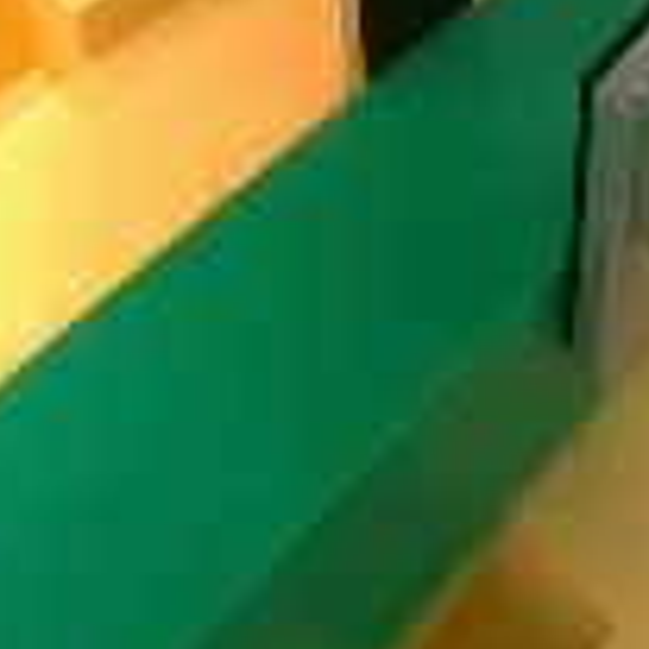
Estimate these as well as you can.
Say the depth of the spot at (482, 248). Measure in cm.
Around 12.4 cm
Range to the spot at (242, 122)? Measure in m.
Around 0.203 m
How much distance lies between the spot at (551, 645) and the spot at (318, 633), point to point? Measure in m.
Around 0.062 m
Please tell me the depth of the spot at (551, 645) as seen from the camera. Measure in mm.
Around 162 mm
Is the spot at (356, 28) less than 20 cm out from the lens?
Yep
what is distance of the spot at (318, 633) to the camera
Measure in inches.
Around 4.6 in
